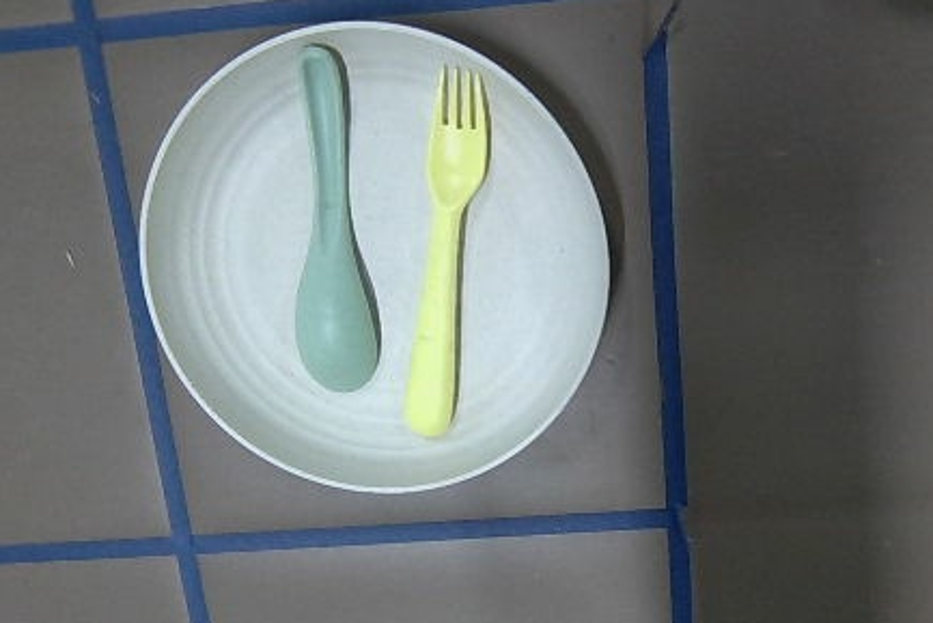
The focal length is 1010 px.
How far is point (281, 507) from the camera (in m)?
0.48
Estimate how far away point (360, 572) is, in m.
0.49
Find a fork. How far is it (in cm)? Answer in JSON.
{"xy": [460, 145], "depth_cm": 42.2}
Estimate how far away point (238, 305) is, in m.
0.45
